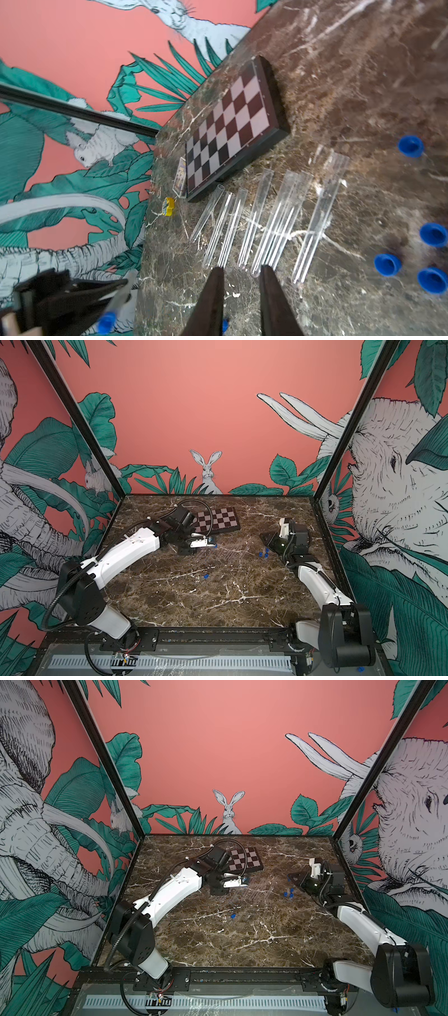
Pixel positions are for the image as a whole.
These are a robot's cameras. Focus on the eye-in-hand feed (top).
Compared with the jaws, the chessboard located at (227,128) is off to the left.
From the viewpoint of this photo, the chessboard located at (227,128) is 15 inches away.
